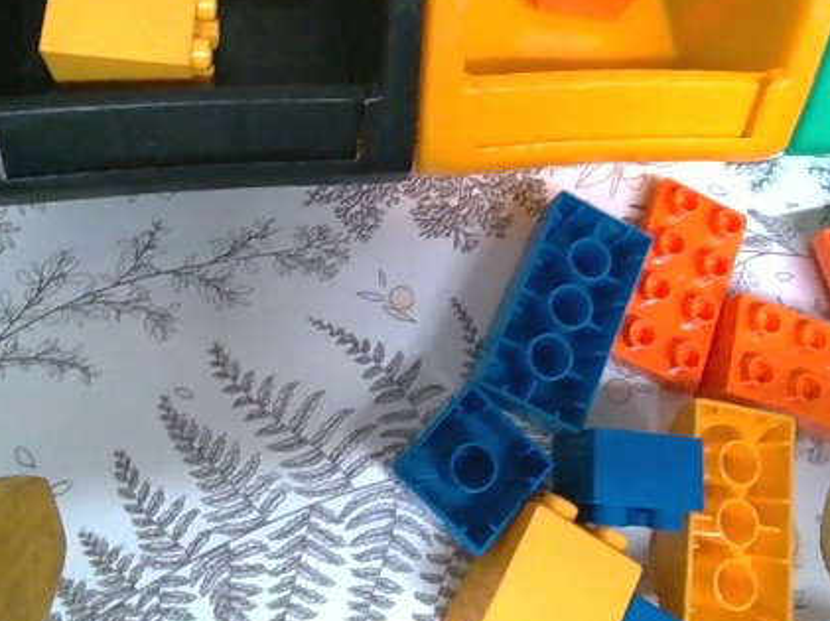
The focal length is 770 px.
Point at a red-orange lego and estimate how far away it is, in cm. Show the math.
Pixel: (698, 233)
Endpoints: (653, 376), (703, 195)
Apparent size = sqrt((703 - 653)^2 + (376 - 195)^2) = 188 px
True size: about 6.1 cm
Depth = focal length * true size / apparent size = 770 * 6.1 / 188 = 25.0 cm
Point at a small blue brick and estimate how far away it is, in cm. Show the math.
Pixel: (470, 466)
Endpoints: (430, 427), (518, 511)
Apparent size = sqrt((518 - 430)^2 + (511 - 427)^2) = 122 px
True size: about 3.2 cm
Depth = focal length * true size / apparent size = 770 * 3.2 / 122 = 20.2 cm
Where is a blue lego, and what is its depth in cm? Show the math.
Pixel: (562, 312)
Endpoints: (507, 291), (617, 335)
Apparent size = sqrt((617 - 507)^2 + (335 - 291)^2) = 118 px
True size: about 3.5 cm
Depth = focal length * true size / apparent size = 770 * 3.5 / 118 = 22.8 cm
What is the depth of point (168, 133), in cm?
19.6
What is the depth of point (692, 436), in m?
0.22
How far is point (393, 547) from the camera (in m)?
0.21
